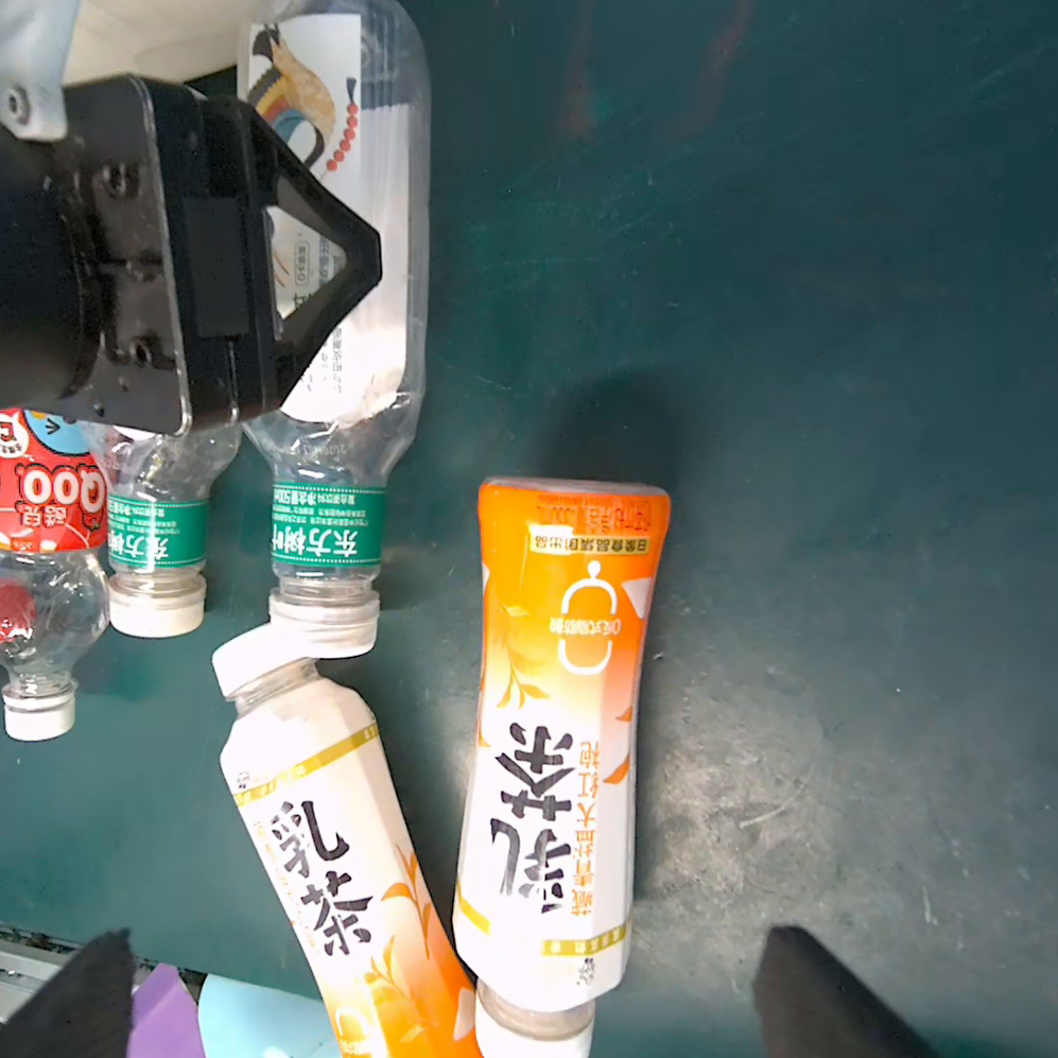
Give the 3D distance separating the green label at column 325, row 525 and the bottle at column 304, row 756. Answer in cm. 7.9 centimeters.
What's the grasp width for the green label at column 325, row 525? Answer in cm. 2.8 centimeters.
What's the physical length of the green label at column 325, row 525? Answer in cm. 4.1 centimeters.
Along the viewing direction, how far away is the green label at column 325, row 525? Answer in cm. 26.3 centimeters.
